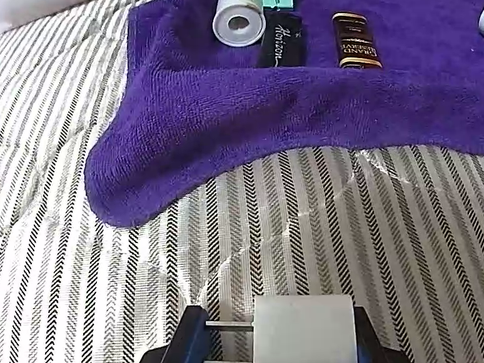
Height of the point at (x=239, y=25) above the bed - 2cm
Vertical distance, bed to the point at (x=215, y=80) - 4cm
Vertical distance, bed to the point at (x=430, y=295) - 0cm
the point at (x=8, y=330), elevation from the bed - 0cm
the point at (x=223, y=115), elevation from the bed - 3cm
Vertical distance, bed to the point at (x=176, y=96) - 4cm
